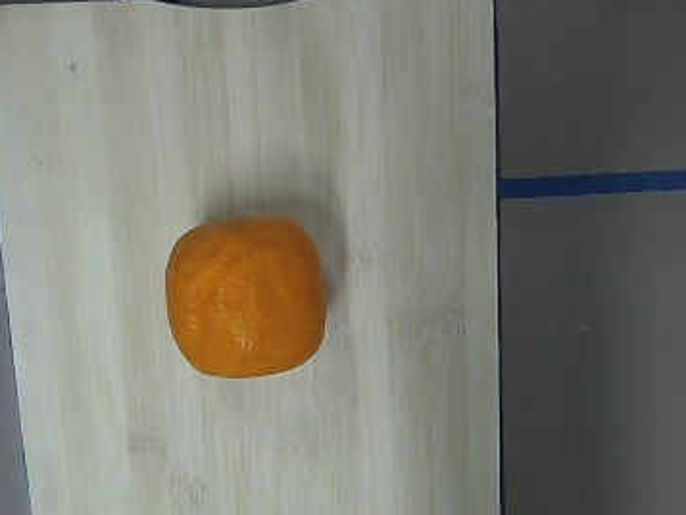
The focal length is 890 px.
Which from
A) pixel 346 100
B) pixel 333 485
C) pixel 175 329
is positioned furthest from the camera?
pixel 333 485

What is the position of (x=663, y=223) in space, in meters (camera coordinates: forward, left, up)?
(0.445, -0.162, 0.017)

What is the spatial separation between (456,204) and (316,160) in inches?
2.81

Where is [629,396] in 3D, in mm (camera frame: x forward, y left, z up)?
(459, -150, -73)

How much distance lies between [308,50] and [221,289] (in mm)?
128

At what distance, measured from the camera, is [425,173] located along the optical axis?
1.419ft

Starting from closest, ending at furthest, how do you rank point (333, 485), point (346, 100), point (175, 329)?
point (175, 329), point (346, 100), point (333, 485)

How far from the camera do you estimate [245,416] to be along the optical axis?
451 millimetres

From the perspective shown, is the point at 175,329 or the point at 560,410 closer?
the point at 175,329

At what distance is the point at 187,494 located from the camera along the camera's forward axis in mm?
458

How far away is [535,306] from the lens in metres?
0.45

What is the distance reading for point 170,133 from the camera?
43.2 centimetres

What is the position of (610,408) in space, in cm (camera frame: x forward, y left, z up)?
(46.0, -14.0, -7.9)

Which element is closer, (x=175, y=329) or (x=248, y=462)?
(x=175, y=329)

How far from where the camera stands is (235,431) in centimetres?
45.3

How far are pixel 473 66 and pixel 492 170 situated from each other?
50mm

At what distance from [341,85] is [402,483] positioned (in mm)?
203

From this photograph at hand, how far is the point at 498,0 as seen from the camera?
0.43m

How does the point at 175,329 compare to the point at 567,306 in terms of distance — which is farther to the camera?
the point at 567,306

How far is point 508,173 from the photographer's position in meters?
0.44

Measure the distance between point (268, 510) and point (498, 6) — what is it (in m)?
0.28

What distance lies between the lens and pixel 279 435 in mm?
453

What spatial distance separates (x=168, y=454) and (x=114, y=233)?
115 mm
